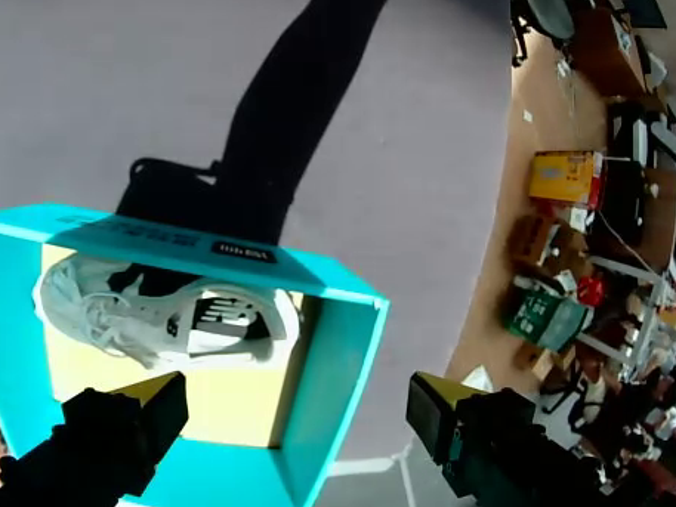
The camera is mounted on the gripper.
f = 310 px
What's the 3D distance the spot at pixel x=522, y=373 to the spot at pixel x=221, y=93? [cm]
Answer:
222.0 centimeters.
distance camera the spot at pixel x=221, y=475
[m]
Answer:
0.305 meters.
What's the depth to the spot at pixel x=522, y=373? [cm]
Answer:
173.3 centimeters.
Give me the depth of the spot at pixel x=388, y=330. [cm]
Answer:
40.9 centimeters.
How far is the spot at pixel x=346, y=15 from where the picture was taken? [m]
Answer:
0.309 meters.
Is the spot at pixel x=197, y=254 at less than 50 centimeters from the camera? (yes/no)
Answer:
Yes.
